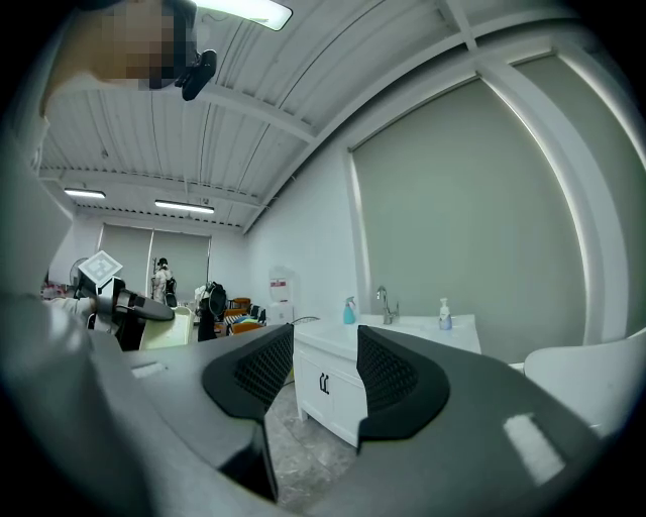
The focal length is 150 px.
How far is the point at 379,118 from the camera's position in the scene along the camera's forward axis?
3.790 ft

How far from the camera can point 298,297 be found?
6.038ft

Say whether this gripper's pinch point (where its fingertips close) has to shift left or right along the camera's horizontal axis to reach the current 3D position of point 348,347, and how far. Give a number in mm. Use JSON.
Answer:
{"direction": "right", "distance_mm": 111}

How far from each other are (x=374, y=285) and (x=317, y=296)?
618mm

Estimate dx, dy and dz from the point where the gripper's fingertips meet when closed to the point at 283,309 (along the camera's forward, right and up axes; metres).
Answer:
(1.693, -0.513, -0.646)

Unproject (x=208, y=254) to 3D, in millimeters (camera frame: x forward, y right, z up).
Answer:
(3647, -3241, -42)

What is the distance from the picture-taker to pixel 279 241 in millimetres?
2428

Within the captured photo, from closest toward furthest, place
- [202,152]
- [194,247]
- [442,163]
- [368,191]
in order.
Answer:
[442,163] < [368,191] < [202,152] < [194,247]

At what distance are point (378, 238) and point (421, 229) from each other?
0.368 meters

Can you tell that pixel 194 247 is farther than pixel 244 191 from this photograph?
Yes

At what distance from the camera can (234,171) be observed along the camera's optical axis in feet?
6.894

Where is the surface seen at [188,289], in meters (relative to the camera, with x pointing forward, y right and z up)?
(3.166, -3.594, -0.944)

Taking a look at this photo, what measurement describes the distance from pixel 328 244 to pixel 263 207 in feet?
6.955

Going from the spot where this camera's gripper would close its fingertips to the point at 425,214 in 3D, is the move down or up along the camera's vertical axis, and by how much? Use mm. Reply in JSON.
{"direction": "up", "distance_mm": 336}

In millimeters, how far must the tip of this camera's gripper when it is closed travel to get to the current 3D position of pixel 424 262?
1109

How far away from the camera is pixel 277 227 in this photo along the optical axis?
8.405ft

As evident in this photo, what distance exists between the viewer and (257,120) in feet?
4.444

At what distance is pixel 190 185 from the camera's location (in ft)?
6.863

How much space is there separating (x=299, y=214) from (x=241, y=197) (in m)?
1.594

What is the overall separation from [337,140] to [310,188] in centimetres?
66.7

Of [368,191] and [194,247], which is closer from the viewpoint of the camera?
[368,191]

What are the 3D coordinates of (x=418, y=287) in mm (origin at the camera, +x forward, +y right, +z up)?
(976, 667, -241)

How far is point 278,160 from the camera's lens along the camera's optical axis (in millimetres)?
2030

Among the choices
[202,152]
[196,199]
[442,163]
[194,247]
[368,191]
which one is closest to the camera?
[442,163]

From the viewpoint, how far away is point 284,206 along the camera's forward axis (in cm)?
242.3

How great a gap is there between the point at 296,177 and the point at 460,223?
2190 mm

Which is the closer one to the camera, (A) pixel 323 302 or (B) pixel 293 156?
(A) pixel 323 302
